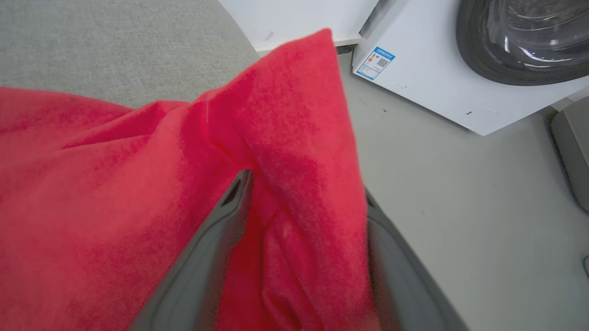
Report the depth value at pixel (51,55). Estimated at 129 mm.
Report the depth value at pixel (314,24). Estimated at 576 mm.
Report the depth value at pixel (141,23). Estimated at 167 mm.
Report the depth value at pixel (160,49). Estimated at 162 mm.
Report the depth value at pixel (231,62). Estimated at 186 mm.
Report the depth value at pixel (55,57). Estimated at 129 mm.
